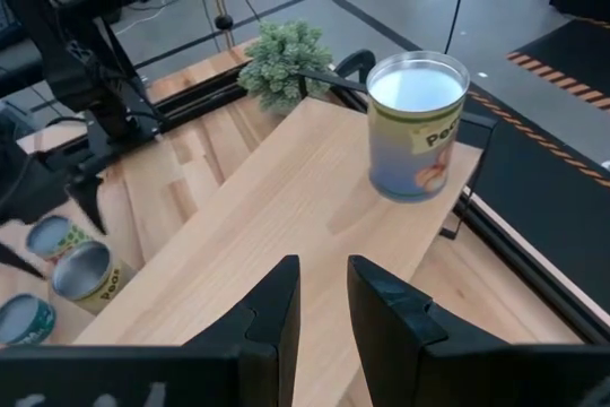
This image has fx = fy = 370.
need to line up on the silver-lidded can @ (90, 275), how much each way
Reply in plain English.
To face the silver-lidded can @ (90, 275) head-on, the hand should translate 23.1 cm to the left and 15.4 cm down.
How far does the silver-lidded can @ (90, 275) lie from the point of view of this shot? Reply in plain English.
The silver-lidded can @ (90, 275) has a depth from the camera of 39.5 cm.
